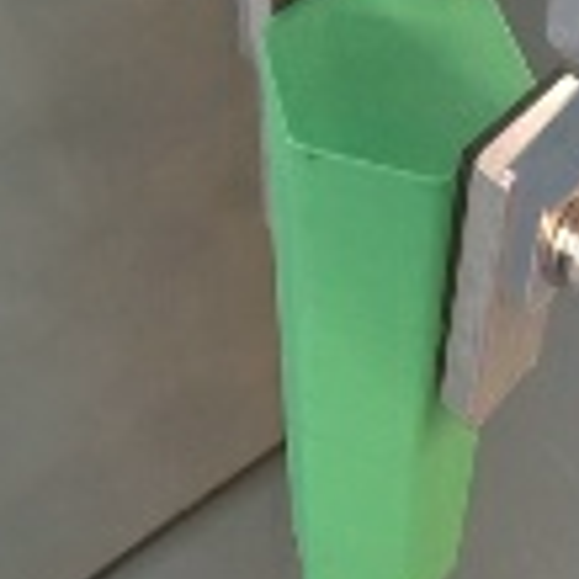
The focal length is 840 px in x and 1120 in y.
The scene depth at the surface at x=241, y=432 is 34.2 cm.
The surface at x=231, y=316 is at a depth of 33.9 cm.
Looking through the camera, the surface at x=71, y=183 is about 31.6 cm away.
Between the surface at x=416, y=71 and the surface at x=13, y=193, the lens is nearest to the surface at x=416, y=71.
Taking depth into account, the surface at x=416, y=71 and the surface at x=231, y=316 are 21.6 cm apart.
